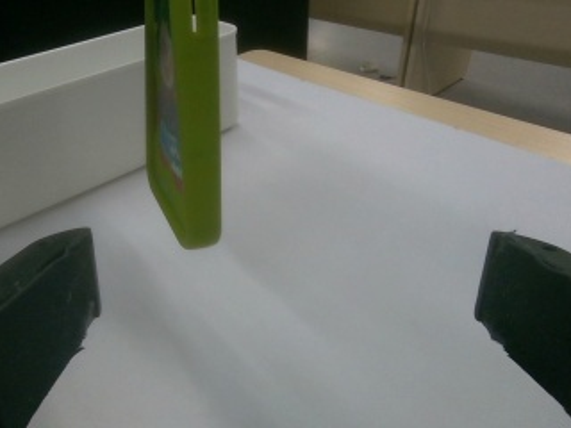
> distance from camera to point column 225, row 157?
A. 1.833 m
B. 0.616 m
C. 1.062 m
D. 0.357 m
D
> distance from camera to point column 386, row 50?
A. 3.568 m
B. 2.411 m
B
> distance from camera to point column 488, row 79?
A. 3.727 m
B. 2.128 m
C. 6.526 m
B
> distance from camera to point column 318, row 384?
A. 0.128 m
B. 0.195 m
B
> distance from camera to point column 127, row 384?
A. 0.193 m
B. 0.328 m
A
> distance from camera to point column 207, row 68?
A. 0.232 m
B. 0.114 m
B
